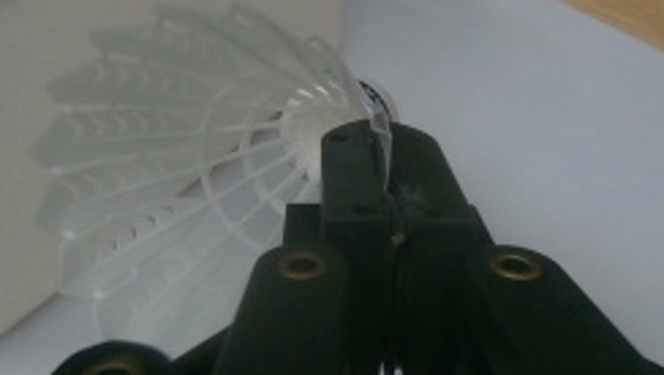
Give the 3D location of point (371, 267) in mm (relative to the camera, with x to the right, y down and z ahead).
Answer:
(5, 11, 81)

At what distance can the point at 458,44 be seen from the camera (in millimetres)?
320

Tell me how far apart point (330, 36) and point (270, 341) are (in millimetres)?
232

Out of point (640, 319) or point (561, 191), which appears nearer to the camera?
point (640, 319)

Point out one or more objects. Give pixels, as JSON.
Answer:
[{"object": "white shuttlecock", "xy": [189, 175]}]

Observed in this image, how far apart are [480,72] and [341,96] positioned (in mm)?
178

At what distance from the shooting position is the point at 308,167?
0.158 m

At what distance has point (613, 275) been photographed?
0.831 feet

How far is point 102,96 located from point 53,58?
21mm

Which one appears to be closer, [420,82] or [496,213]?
[496,213]

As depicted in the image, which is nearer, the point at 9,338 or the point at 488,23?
the point at 9,338

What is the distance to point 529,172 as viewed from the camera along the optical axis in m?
0.279

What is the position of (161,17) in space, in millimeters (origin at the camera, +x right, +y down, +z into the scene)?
(-54, -54, 183)

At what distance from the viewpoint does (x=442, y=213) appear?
82 millimetres

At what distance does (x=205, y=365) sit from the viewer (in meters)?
0.068

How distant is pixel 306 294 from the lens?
6.9 cm

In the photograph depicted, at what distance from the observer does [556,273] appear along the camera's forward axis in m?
0.072

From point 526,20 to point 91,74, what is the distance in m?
0.244
